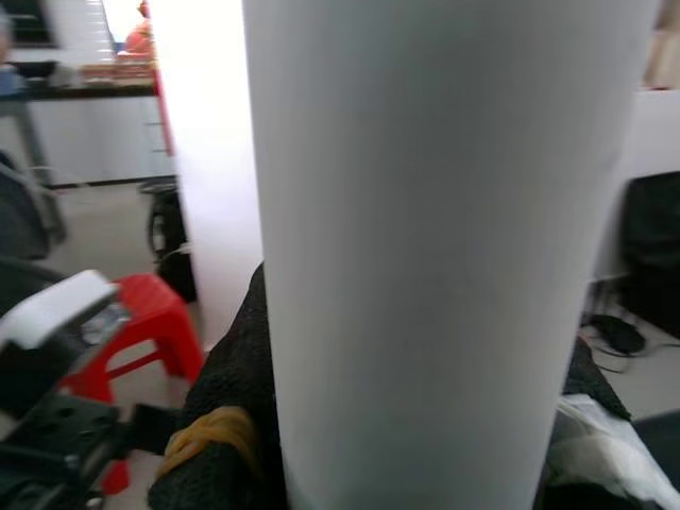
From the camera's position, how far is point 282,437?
66 mm

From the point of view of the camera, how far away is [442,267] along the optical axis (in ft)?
0.170

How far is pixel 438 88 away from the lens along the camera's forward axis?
47mm

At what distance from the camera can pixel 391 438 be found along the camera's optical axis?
6.1cm

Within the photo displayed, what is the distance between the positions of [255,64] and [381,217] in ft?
0.080

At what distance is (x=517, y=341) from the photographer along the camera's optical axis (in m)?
0.053

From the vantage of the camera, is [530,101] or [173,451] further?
[173,451]

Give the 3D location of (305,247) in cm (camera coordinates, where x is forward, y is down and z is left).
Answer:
(5.5, -0.1, 0.5)

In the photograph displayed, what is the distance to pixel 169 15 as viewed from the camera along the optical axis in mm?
890

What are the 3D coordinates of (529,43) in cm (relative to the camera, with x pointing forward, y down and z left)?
(4.5, -2.2, -2.0)

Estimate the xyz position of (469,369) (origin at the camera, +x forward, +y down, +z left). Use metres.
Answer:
(0.054, 0.015, -0.016)

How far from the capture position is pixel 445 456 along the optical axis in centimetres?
6.2

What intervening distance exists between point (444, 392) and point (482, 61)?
0.040 meters

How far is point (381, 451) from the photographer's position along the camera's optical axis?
0.062 meters

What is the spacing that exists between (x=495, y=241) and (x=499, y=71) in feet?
0.062

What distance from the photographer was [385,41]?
0.152ft

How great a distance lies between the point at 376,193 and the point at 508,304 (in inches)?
0.82
